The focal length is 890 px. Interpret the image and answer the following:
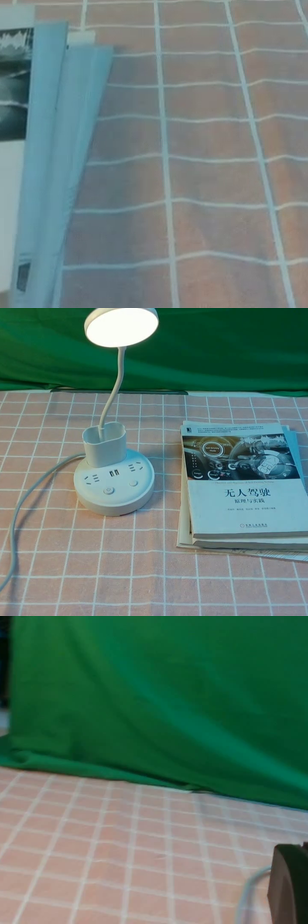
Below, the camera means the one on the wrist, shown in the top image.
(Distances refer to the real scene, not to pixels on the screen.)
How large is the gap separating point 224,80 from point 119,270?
172mm

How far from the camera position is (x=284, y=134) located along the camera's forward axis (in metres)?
0.447

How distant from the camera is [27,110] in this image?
1.228 feet

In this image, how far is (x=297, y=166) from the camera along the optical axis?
0.422 meters

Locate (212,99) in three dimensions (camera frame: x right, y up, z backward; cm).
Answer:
(3.1, 2.9, -47.7)

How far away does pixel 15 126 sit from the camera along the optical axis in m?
0.362

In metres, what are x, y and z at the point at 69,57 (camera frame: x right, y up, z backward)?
(-0.045, 0.052, -0.485)

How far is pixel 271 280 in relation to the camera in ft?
1.157

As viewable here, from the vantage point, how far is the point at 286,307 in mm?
339

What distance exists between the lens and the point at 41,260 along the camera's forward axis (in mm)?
346

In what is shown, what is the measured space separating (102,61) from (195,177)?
0.409 ft

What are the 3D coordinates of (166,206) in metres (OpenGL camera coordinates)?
(0.005, -0.023, -0.395)

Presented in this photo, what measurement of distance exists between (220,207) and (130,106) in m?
0.102

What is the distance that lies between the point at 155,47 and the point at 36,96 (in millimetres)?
159

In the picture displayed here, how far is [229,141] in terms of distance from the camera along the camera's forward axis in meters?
0.441

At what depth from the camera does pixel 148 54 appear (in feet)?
1.719
